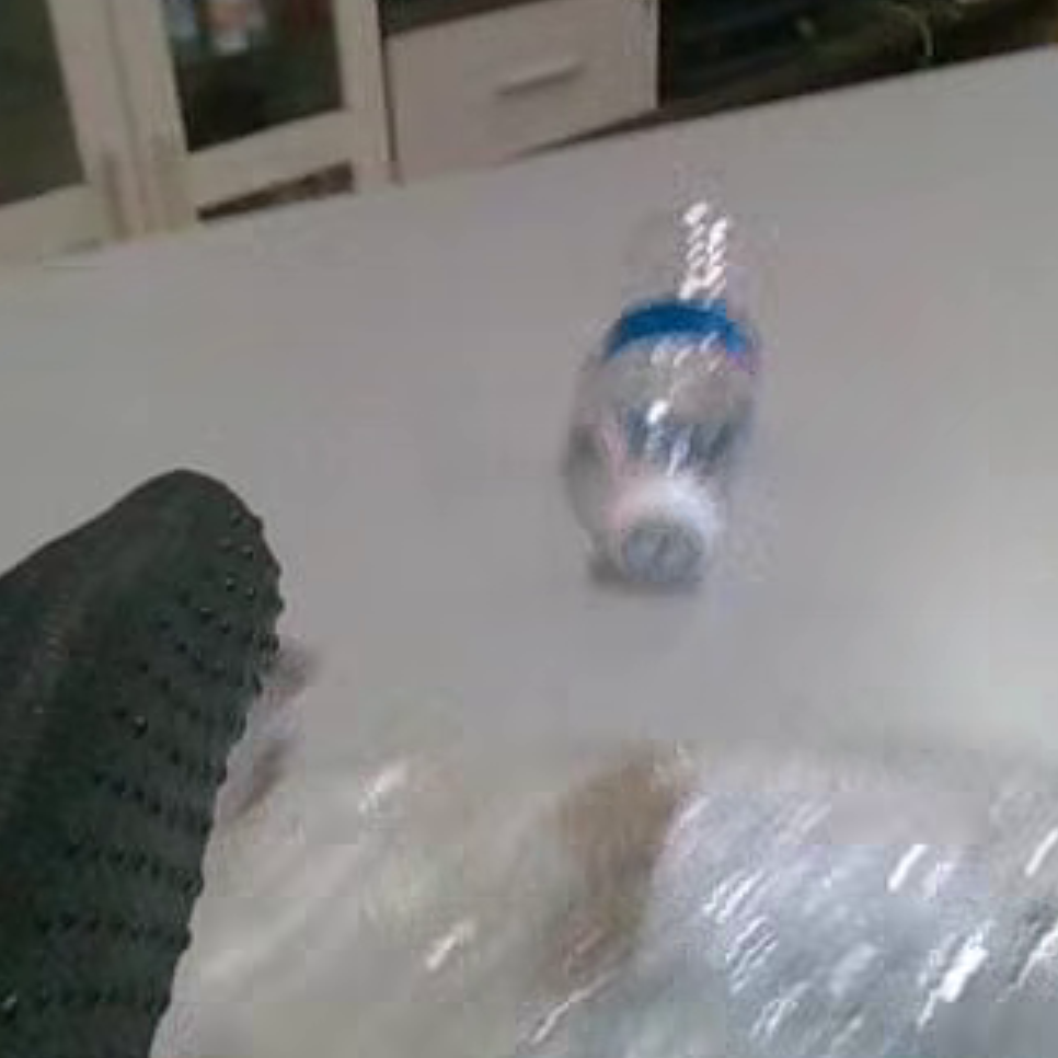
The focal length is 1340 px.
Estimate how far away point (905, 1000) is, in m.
0.205
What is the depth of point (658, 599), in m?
0.362
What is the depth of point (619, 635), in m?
0.348
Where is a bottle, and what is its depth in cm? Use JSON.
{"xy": [668, 389], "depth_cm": 39.5}
